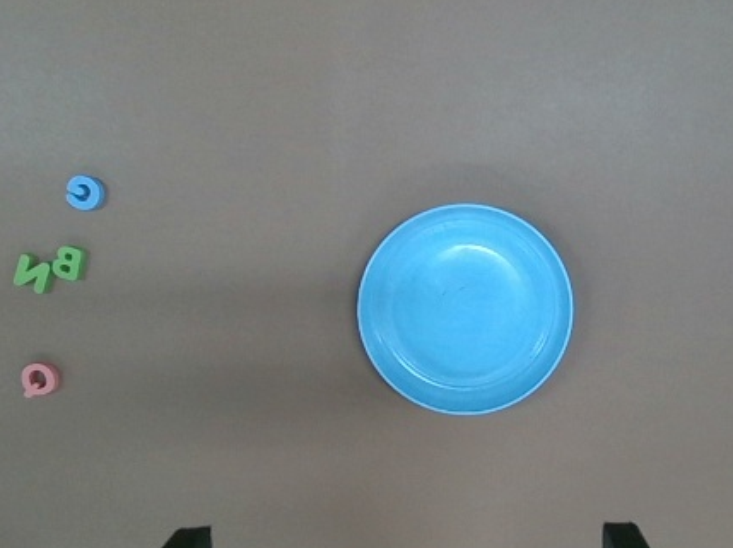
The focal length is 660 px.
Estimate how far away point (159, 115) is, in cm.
60.3
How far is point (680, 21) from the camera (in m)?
0.584
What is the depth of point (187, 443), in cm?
66.0
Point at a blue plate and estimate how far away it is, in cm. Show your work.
Position in the image: (465, 303)
Edge pixels: (390, 234), (541, 385)
Apparent size = √((541 − 390)² + (385 − 234)²) = 214 px
True size ≈ 19.9 cm
Distance from the camera = focal length × true size ÷ apparent size = 660 × 19.9 ÷ 214 = 61.4 cm
